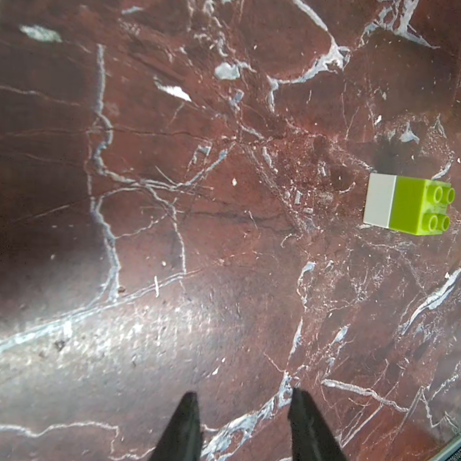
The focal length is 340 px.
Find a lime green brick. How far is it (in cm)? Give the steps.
Pixel: (424, 197)
Endpoints: (392, 202), (446, 211)
Size in pixels = √((446 - 392)² + (211 - 202)²) = 55 px
True size ≈ 3.4 cm
Depth = focal length × true size / size in pixels = 340 × 3.4 / 55 = 21.0 cm
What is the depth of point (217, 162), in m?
0.160
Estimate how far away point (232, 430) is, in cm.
19.3
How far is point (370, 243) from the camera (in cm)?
24.2
